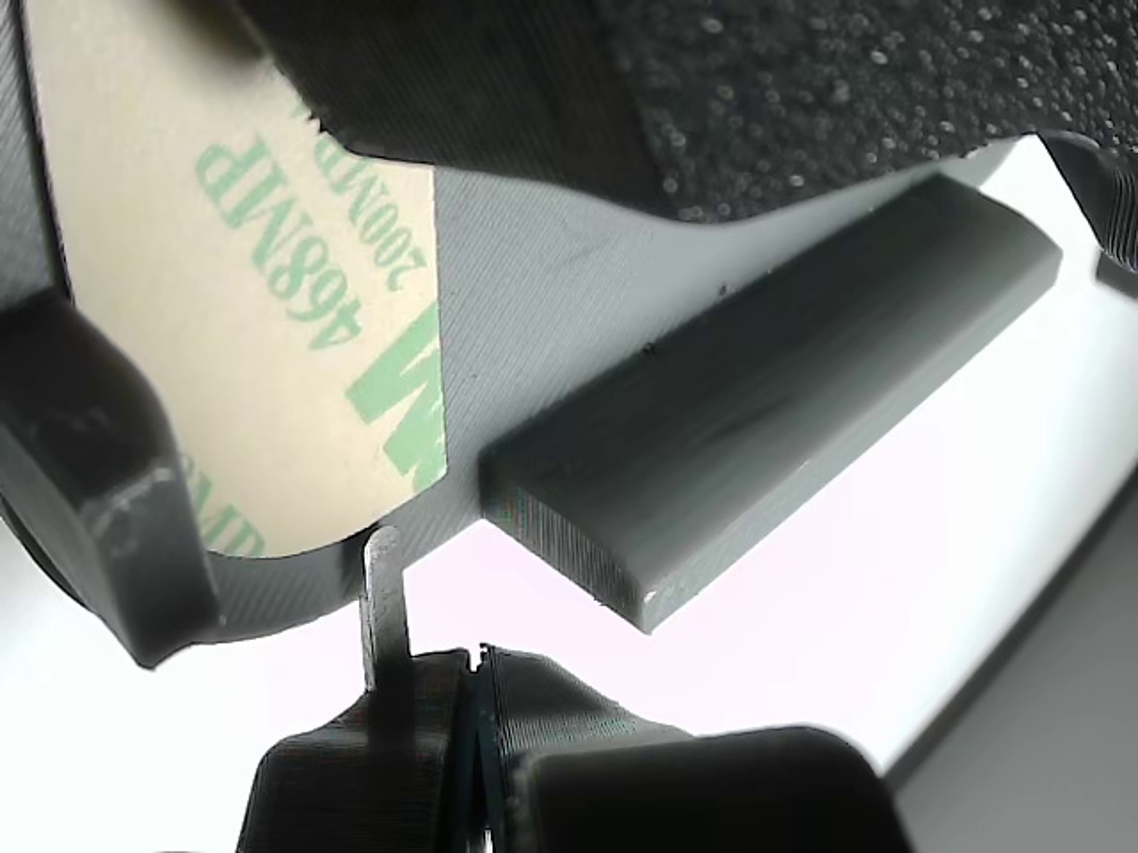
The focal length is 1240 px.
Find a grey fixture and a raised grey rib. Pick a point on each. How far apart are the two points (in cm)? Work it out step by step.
Grey fixture: pixel (536, 286), depth ≈ 10.7 cm
Raised grey rib: pixel (765, 391), depth ≈ 12.3 cm
Difference across the image ≈ 2.4 cm
Depth difference = 12.3 - 10.7 = 1.6 cm
Total distance = √(difference across the image² + depth difference²) = √(2.4² + 1.6²) = 2.9 cm
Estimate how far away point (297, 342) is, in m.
0.087
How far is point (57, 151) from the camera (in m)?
0.064
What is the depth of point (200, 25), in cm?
6.7
